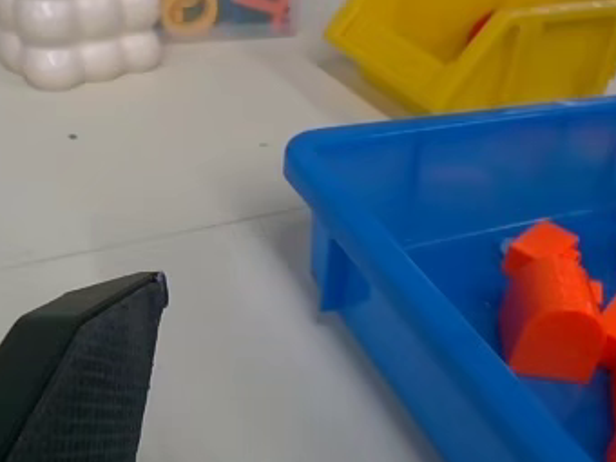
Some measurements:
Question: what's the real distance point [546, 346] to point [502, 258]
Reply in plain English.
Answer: Just about 3 in.

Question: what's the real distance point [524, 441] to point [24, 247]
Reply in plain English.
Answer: Just about 9 in.

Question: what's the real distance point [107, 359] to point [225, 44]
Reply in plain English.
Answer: Just about 18 in.

